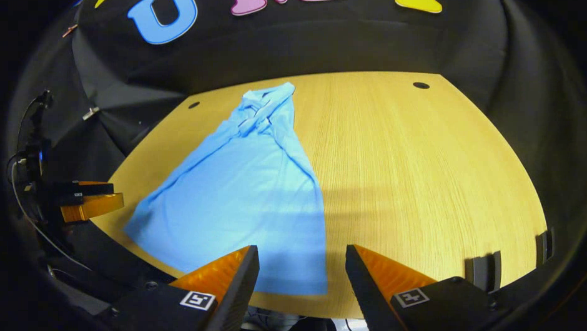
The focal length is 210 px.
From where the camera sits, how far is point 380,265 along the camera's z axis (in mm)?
102

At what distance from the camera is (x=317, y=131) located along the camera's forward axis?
0.386m

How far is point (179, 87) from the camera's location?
73.2 cm

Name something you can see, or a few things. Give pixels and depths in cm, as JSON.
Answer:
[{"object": "collar", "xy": [266, 109], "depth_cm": 45.9}]

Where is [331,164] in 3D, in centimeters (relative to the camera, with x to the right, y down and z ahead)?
(5.9, -0.1, 31.1)

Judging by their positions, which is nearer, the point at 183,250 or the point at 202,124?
the point at 183,250

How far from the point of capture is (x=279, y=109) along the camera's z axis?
47.2 cm

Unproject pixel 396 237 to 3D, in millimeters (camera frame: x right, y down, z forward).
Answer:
(120, 97, 199)

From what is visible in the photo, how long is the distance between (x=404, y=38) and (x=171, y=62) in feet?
2.833

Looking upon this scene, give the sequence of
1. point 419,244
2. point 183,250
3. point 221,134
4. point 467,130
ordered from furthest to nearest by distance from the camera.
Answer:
point 221,134 > point 467,130 > point 183,250 > point 419,244

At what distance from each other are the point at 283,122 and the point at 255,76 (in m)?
0.404

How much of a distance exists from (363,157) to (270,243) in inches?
7.90

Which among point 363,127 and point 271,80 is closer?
point 363,127

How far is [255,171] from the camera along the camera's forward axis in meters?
0.335

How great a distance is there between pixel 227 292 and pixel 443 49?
826 millimetres

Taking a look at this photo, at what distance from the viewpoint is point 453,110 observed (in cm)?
34.7

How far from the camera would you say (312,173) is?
0.295m

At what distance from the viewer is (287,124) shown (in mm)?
413
